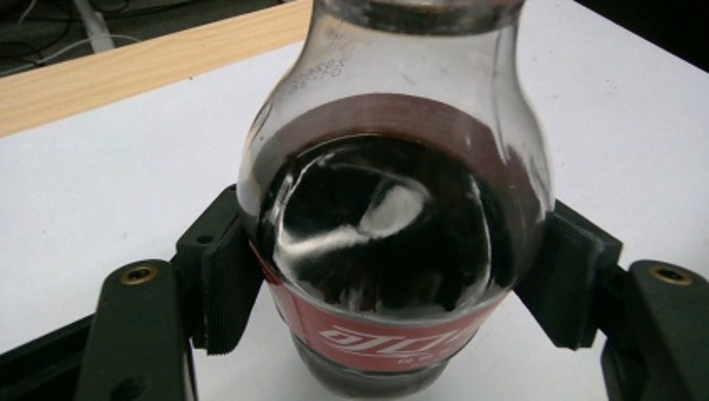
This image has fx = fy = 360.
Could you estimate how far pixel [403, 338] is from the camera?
Roughly 0.071m
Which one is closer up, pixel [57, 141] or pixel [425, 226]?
Pixel [425, 226]
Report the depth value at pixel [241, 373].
Roughly 0.162m
